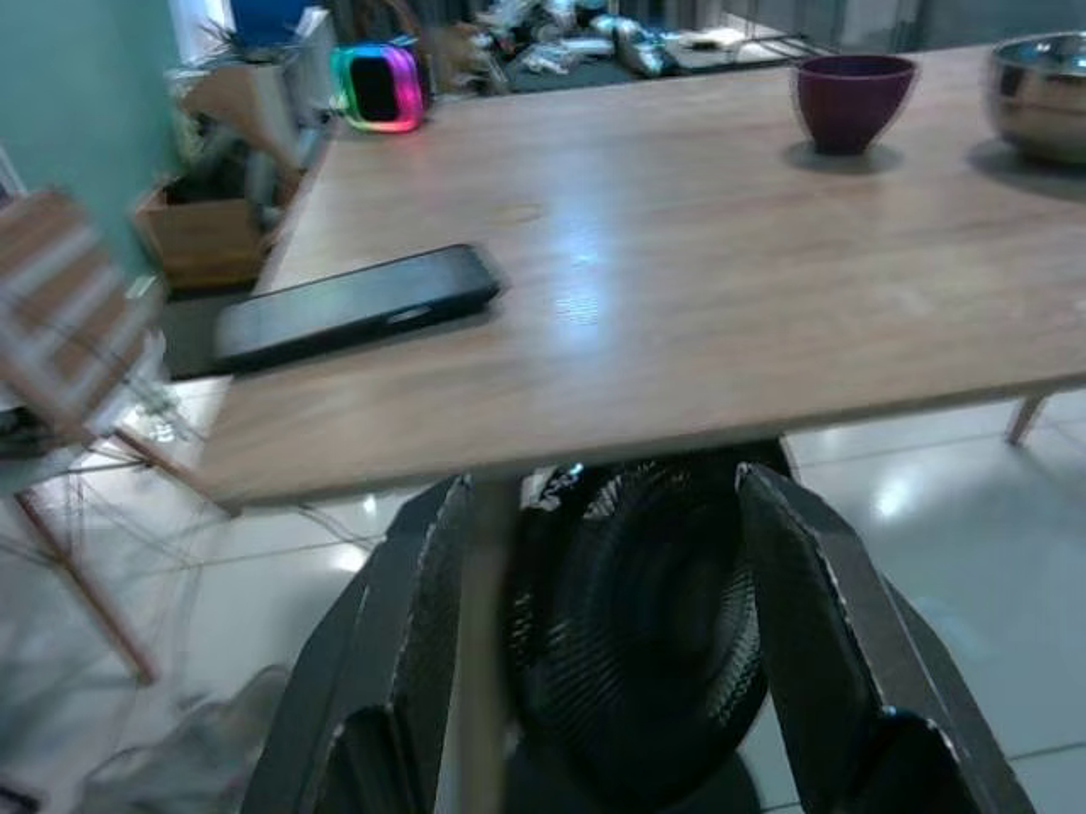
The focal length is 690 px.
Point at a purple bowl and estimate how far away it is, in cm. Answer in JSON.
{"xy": [854, 117], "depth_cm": 52.6}
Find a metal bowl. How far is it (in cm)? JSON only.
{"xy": [1039, 72], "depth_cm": 46.6}
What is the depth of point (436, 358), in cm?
32.9
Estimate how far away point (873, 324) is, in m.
0.329
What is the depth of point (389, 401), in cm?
30.2
